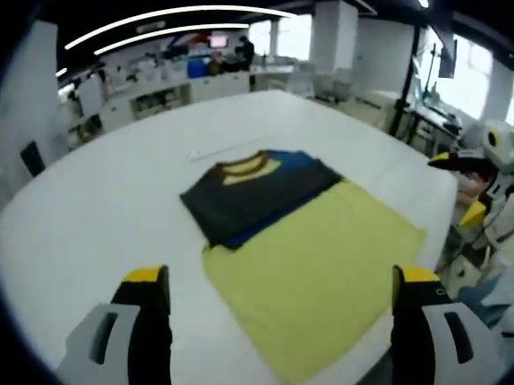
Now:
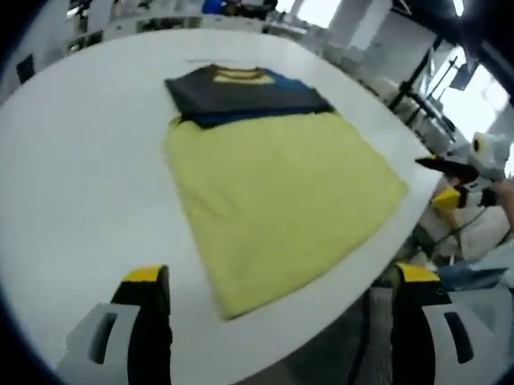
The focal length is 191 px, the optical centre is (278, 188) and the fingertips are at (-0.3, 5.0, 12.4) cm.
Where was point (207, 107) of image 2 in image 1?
[230, 228]
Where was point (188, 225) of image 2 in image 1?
[247, 337]
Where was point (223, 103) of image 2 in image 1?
[242, 217]
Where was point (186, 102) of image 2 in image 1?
[210, 227]
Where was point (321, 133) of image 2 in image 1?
[335, 212]
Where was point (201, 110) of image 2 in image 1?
[226, 233]
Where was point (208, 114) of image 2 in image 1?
[233, 235]
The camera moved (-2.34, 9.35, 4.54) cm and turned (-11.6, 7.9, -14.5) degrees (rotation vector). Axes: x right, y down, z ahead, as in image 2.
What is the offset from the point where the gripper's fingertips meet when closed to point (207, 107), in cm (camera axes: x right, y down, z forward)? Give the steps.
Same point in image 1: (230, 228)
Lens distortion: too large to triangulate
Depth ≈ 24.7 cm
Right of the camera ≈ -10.5 cm
Down from the camera ≈ -11.7 cm
From the fingertips = (right, down, depth) − fingertips = (-10.5, -11.7, 24.7) − (-0.3, 5.0, 12.4) = (-10.2, -16.7, 12.3) cm
Would closing now pinch that exact spot? no
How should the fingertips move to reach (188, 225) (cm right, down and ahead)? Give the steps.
Same point in image 1: (247, 337)
Lens distortion: too large to triangulate
Depth ≈ 15.6 cm
Right of the camera ≈ -8.2 cm
Down from the camera ≈ 3.3 cm
From the fingertips = (right, down, depth) − fingertips = (-8.2, 3.3, 15.6) − (-0.3, 5.0, 12.4) = (-7.9, -1.7, 3.2) cm
Would closing now pinch that exact spot? no
